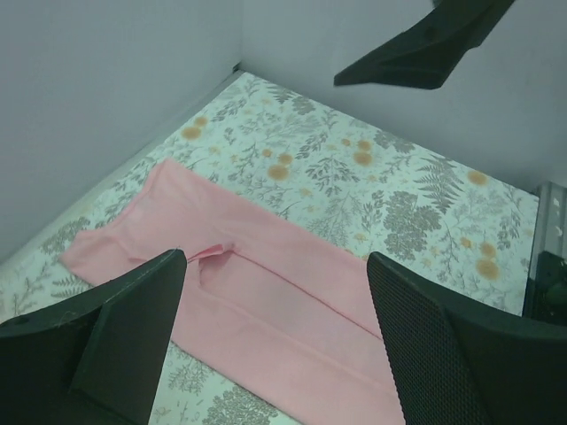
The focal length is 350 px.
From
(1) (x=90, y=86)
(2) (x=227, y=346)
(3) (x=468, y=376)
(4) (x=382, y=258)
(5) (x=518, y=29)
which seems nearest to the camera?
(3) (x=468, y=376)

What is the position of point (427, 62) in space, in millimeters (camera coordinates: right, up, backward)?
(104, 106, -237)

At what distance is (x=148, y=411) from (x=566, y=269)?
715 mm

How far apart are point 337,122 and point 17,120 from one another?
1.905ft

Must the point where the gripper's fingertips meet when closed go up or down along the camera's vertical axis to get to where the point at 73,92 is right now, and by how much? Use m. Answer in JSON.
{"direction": "up", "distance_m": 0.196}

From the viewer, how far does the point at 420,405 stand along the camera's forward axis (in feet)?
0.306

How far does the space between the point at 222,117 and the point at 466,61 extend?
19.02 inches

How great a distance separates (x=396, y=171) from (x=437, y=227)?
0.469 ft

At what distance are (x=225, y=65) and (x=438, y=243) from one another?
2.015 feet

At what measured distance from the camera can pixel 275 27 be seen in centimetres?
77.1

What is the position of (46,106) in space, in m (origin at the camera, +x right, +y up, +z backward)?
(-0.315, 0.149, -0.471)

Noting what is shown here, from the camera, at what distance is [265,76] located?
34.62 inches

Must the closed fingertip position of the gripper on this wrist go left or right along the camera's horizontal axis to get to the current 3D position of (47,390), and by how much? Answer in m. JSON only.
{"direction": "left", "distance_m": 0.041}

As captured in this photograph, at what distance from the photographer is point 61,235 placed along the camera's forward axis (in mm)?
554

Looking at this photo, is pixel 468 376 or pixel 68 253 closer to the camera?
pixel 468 376

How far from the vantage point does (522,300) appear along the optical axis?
0.554 meters

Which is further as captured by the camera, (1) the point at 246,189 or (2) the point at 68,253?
(1) the point at 246,189

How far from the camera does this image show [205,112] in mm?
757

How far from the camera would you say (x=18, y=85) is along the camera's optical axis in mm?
425

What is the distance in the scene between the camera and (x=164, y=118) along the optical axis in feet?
2.318

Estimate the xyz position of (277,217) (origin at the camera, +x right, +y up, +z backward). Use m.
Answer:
(0.002, -0.003, -0.608)

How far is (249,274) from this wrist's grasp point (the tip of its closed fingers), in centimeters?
40.1

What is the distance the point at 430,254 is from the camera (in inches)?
23.25

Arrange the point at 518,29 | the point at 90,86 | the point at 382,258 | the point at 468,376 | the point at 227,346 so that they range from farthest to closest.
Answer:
1. the point at 518,29
2. the point at 90,86
3. the point at 227,346
4. the point at 382,258
5. the point at 468,376

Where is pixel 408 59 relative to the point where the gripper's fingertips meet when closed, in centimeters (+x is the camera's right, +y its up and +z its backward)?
(9.3, 12.6, -9.0)

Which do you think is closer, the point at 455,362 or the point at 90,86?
the point at 455,362

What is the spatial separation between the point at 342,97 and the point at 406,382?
2.536 ft
